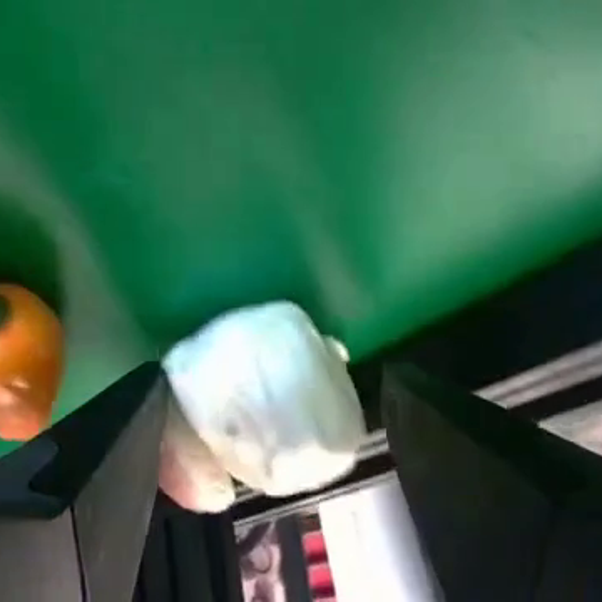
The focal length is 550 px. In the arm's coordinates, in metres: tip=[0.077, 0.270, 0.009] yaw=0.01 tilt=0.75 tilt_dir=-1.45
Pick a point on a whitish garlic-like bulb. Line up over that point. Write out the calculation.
Whitish garlic-like bulb: pixel (265, 397)
Spot straight below the gripper: (289, 392)
Gap right in the image: about -0.006 m
Gap up in the image: about 0.015 m
Image right, in the arm's axes = (cos(yaw), sin(yaw)) = (cos(0.01), sin(0.01)) = (1.000, 0.010)
Image up, in the arm's axes = (-sin(yaw), cos(yaw)) = (-0.010, 1.000)
Move = gap right * image right + gap up * image up = -0.006 * (1.000, 0.010) + 0.015 * (-0.010, 1.000) = (-0.006, 0.015) m
Goal = tip + move = (0.077, 0.270) + (-0.006, 0.015) = (0.071, 0.285) m
Distance to move = sqrt((-0.006)^2 + 0.015^2) = 0.016 m
Lined up already (within 0.02 m)? 0.016 < 0.02, so yes
